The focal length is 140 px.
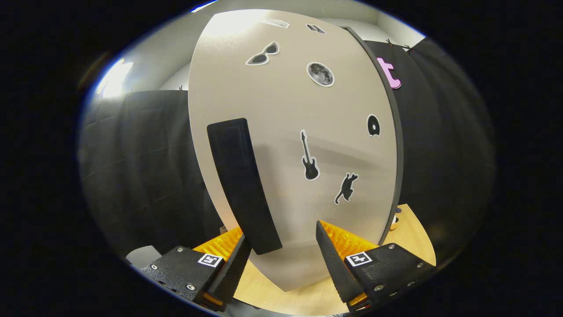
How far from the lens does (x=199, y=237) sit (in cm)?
91.5

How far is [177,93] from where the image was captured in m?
0.80

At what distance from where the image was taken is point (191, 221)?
0.89m

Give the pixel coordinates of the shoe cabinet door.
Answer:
[286, 109]

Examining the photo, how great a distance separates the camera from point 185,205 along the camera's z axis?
0.88m

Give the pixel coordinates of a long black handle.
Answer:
[240,175]

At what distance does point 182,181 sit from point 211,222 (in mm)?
448

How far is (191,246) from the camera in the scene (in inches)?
32.47

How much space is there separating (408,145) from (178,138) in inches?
61.14

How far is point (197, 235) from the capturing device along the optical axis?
2.950 ft

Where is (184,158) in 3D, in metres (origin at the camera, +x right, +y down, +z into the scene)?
(-0.767, -0.053, 0.907)

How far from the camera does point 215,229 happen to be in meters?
0.99

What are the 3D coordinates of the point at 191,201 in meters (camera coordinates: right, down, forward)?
(-0.735, 0.336, 0.919)

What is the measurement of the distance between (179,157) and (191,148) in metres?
0.13

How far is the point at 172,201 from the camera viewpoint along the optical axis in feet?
2.61

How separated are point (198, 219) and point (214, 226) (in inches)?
6.10
